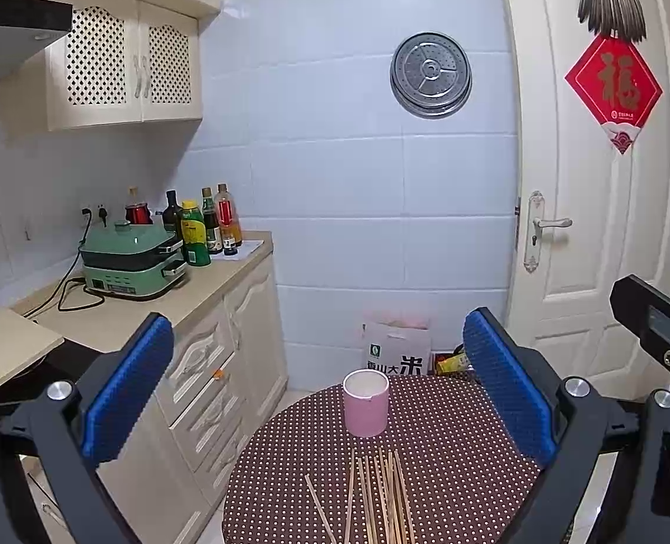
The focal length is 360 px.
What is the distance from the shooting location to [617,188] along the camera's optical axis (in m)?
0.869

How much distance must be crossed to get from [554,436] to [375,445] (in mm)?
595

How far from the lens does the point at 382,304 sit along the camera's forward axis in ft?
4.660

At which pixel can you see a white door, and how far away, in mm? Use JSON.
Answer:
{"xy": [598, 154], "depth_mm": 842}

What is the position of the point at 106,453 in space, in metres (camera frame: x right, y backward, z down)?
(-0.054, -0.068, 0.047)

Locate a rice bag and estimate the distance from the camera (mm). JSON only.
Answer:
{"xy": [395, 354], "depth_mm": 1309}

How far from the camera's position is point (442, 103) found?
1077mm

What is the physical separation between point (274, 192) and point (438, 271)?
68.3 centimetres

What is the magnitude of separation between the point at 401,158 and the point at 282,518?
1101mm

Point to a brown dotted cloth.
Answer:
[463, 524]

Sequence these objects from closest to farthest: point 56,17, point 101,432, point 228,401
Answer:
point 101,432
point 56,17
point 228,401

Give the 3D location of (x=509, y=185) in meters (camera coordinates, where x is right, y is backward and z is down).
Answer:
(0.615, -1.138, -0.281)

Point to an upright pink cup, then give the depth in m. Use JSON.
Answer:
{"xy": [364, 402], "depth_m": 0.574}

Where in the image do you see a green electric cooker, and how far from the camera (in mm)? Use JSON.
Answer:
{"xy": [134, 263], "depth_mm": 911}

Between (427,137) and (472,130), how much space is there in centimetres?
15.9

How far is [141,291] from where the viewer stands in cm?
93.2

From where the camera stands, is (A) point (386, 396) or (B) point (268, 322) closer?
(A) point (386, 396)

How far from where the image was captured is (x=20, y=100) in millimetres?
607

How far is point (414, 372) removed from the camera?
1.321m

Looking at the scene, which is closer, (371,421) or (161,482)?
(371,421)

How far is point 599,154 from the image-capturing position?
0.842 metres

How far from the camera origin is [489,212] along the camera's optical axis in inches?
46.91
